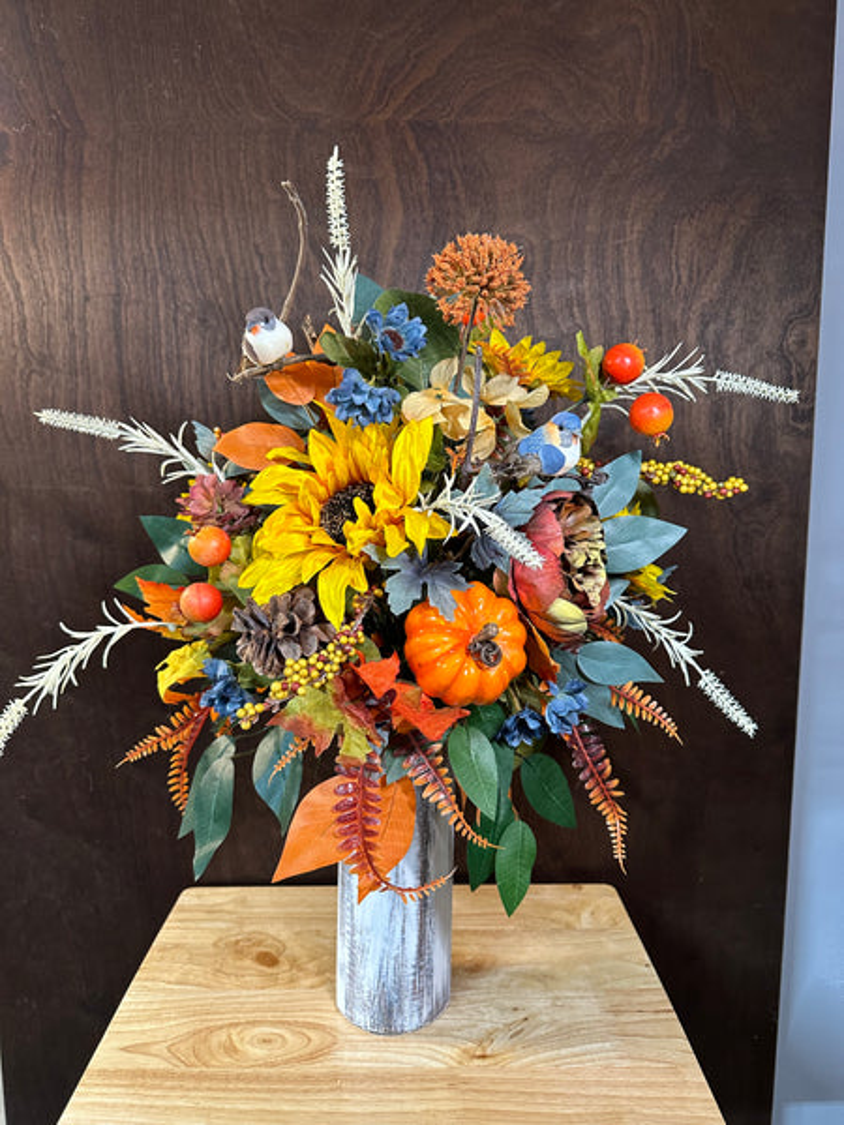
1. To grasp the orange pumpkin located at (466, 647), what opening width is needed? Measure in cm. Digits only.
9.5
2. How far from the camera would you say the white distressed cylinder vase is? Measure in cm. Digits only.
115.1
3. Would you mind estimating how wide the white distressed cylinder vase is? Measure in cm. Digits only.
10.7
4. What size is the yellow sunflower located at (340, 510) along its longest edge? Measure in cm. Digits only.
19.6
